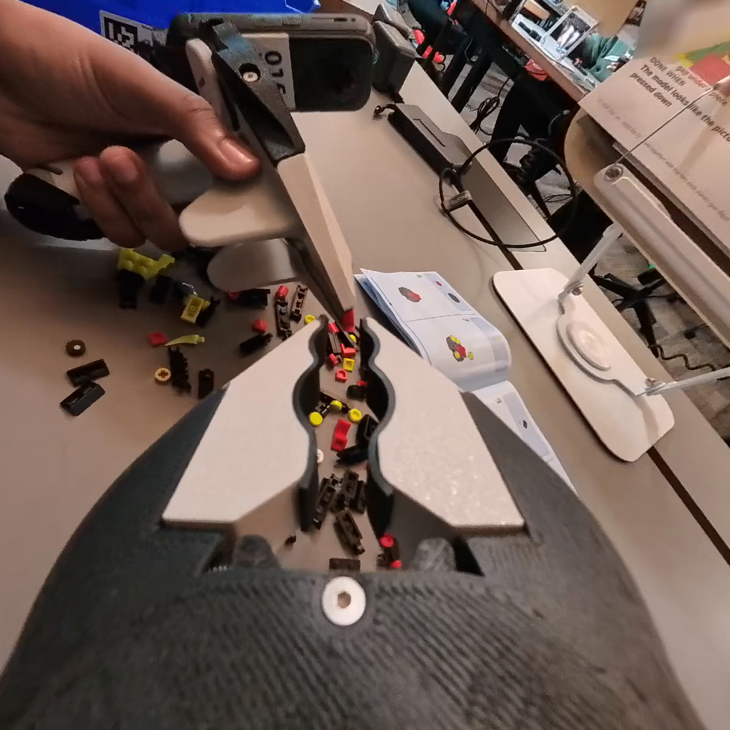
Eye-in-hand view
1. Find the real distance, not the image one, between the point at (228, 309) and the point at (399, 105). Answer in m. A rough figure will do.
Around 0.44 m
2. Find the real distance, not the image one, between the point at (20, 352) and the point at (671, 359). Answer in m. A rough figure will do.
Around 3.05 m
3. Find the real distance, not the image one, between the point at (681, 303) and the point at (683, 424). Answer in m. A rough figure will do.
Around 3.45 m
